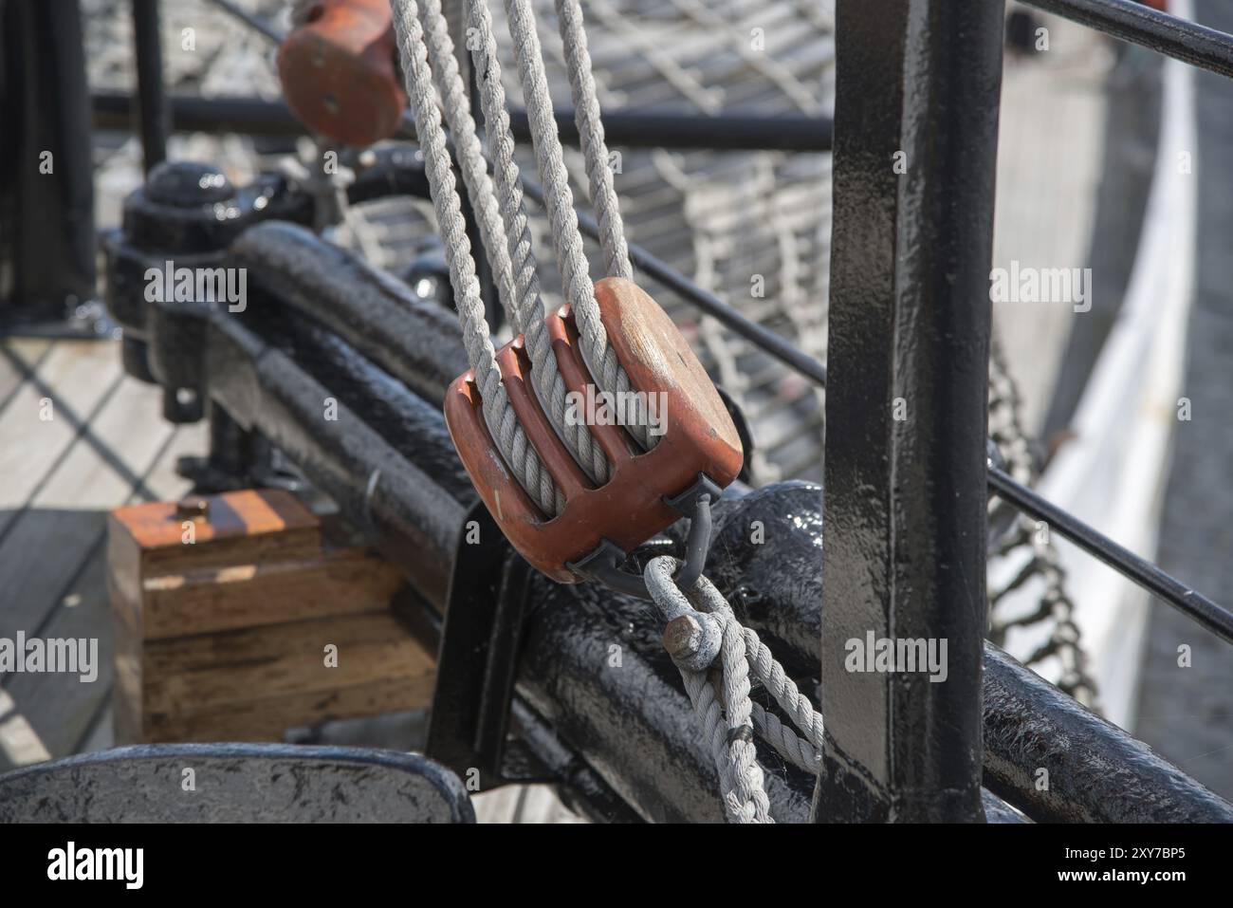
The true width of the wooden box at <250, 623> is 39 cm.
For the wooden pulley block at <630, 465>, the width is 19 cm.
The camera is separated from the wooden box at <250, 623> by 277 cm.
Looking through the camera, the wooden pulley block at <630, 465> is about 169 cm away.
